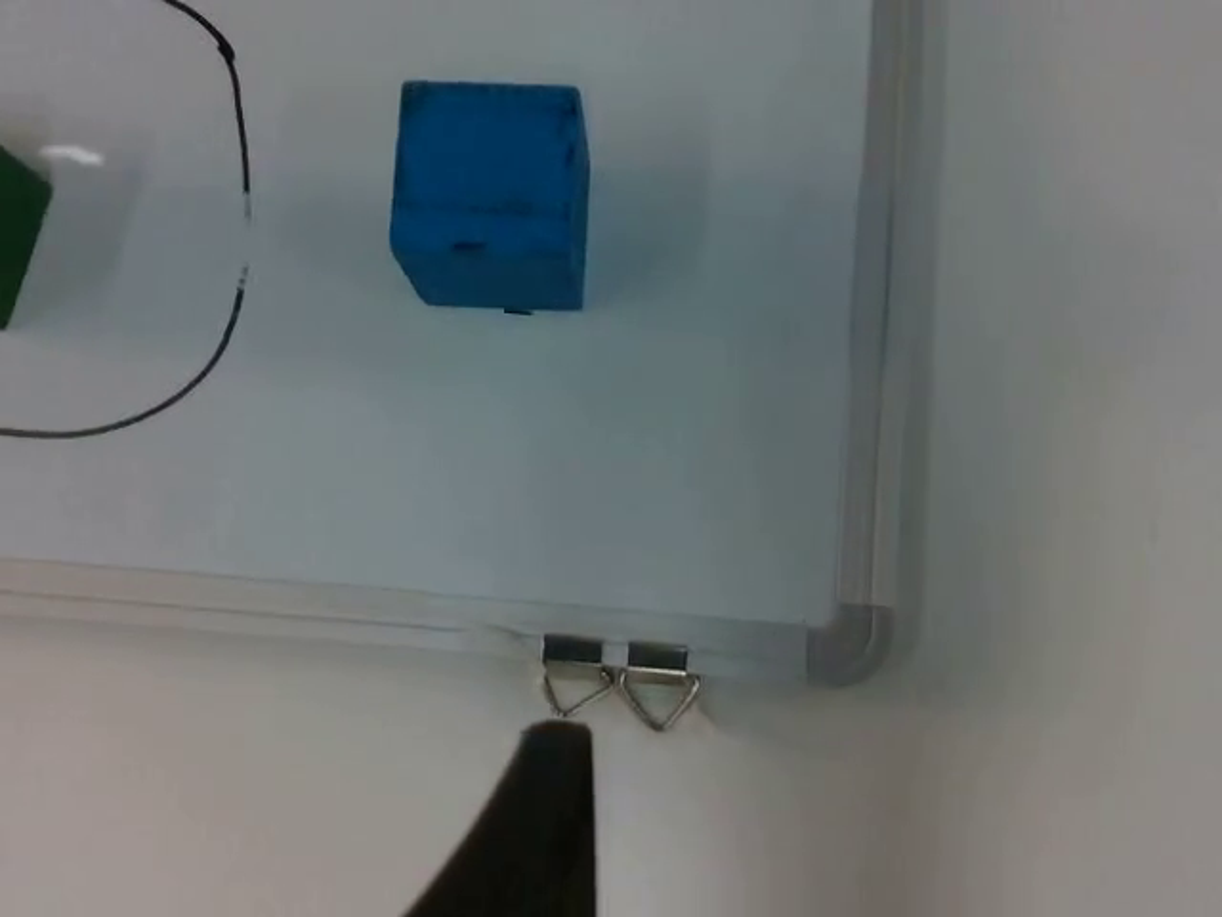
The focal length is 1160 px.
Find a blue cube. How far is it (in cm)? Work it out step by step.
Position in the image: (493, 157)
Edge pixels: (485, 306), (495, 85)
Apparent size = √((495 - 485)² + (306 - 85)²) = 221 px
Actual size ≈ 6.4 cm
Depth = focal length · actual size / apparent size = 1160 · 6.4 / 221 = 33.6 cm
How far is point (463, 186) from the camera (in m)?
0.315
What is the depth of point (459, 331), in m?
0.363
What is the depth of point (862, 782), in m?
0.338
